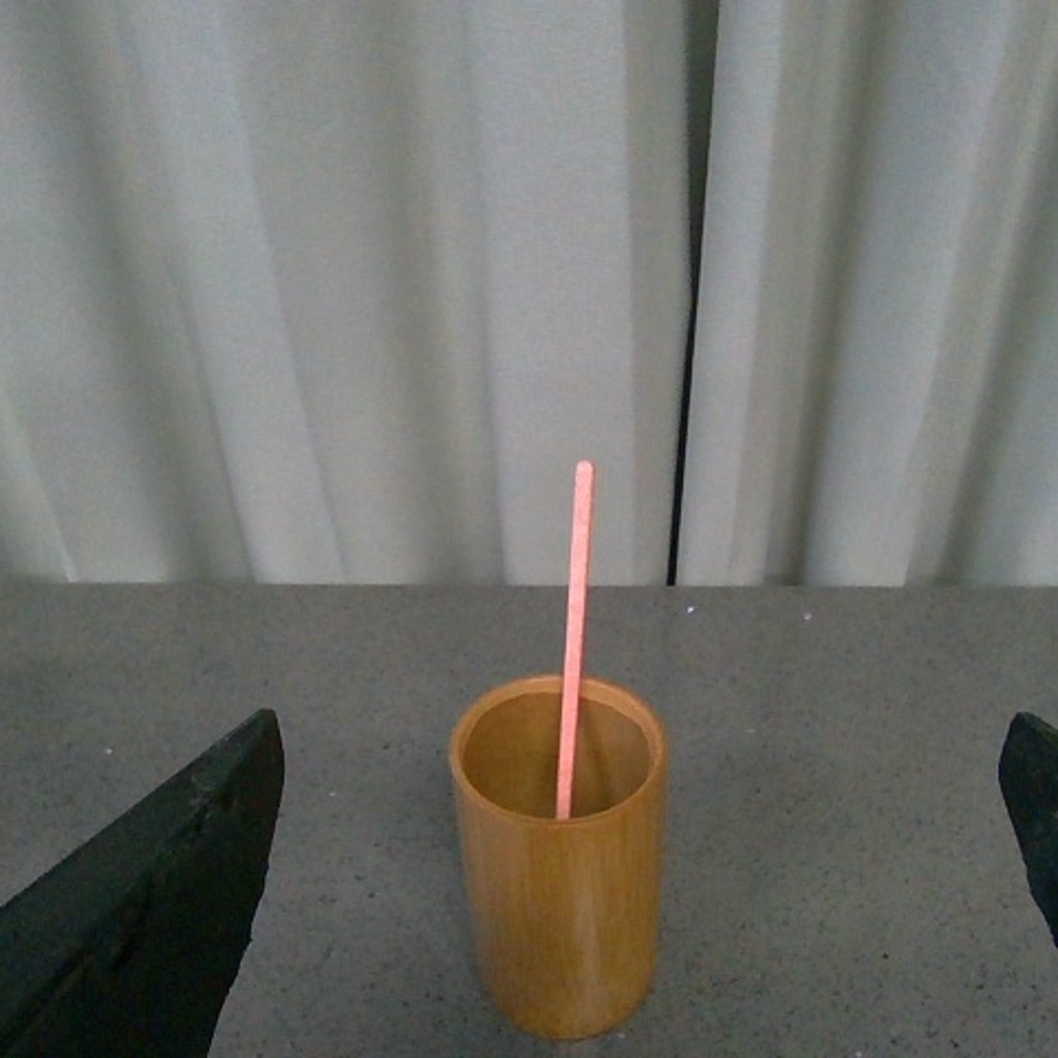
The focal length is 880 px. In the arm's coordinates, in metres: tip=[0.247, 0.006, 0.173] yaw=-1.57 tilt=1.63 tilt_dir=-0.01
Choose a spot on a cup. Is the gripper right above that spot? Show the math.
Cup: pixel (563, 891)
Spot straight below the gripper: below the image
Offset right in the image ~ -0.009 m
Offset up in the image ~ 0.138 m
Image right, in the arm's axes = (cos(yaw), sin(yaw)) = (cos(-1.57), sin(-1.57)) = (0.001, -1.000)
Image up, in the arm's axes = (-sin(yaw), cos(yaw)) = (1.000, 0.001)
Move = offset right * image right + offset up * image up = -0.009 * (0.001, -1.000) + 0.138 * (1.000, 0.001) = (0.138, 0.009) m
Goal = tip + move = (0.247, 0.006) + (0.138, 0.009) = (0.385, 0.015) m
Length of the move = sqrt(0.138**2 + 0.009**2) = 0.138 m
Lined up (within 0.02 m)? 0.138 >= 0.02, so no
